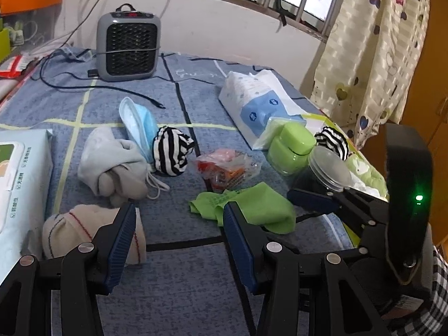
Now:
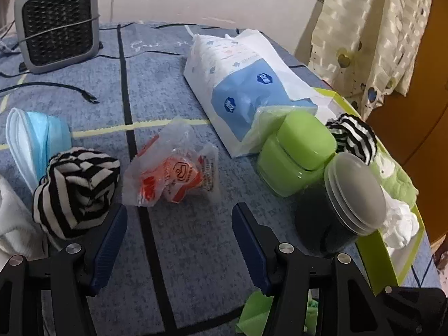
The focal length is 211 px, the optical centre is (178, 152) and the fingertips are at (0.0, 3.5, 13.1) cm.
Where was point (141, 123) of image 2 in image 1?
[196, 124]
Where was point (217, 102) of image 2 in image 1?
[245, 115]
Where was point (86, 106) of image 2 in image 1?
[157, 109]
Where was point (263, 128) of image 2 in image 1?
[271, 130]
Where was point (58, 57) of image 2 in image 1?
[128, 72]
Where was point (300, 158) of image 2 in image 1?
[294, 147]
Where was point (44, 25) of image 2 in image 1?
[122, 46]
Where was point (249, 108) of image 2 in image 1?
[264, 118]
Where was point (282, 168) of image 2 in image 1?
[283, 154]
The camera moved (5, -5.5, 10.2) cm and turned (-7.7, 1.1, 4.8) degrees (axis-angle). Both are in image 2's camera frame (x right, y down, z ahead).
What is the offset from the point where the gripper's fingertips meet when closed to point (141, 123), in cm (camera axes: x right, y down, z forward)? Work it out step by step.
Match in image 1: (196, 124)
Lens distortion: small
With the camera's turn undone = (196, 124) rotated by (7.7, -1.1, -4.8) degrees = (189, 93)
Shift in x = 189 - 141 = 48 px
Pixels from centre = 189 - 178 = 11 px
Depth = (focal length * move right - pixels from centre * move ahead) / shift = (211 * 5 - 11 * 10.2) / 48 = (1055 - 112.2) / 48 = 942.8 / 48 = 19.6 cm
Right of the camera = (x - centre x) * depth / focal length = (141 - 178) * 19.6 / 211 = -3.4 cm
Down from the camera = (y - centre y) * depth / focal length = (123 - 152) * 19.6 / 211 = -2.7 cm
Offset = (right, down, depth) - fingertips = (-3.4, -2.7, 19.6) - (0.0, 3.5, 13.1) = (-3.4, -6.2, 6.5) cm
If I closed now, would that point be between the fingertips? no
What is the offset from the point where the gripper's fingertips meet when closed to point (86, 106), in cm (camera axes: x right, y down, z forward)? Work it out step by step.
Match in image 1: (157, 109)
Lens distortion: too large to triangulate
Depth by eye ≈ 19.9 cm
Right of the camera ≈ -9.4 cm
Down from the camera ≈ -4.7 cm
Offset = (right, down, depth) - fingertips = (-9.4, -4.7, 19.9) - (0.0, 3.5, 13.1) = (-9.4, -8.2, 6.8) cm
If I closed now, would that point be between the fingertips? no
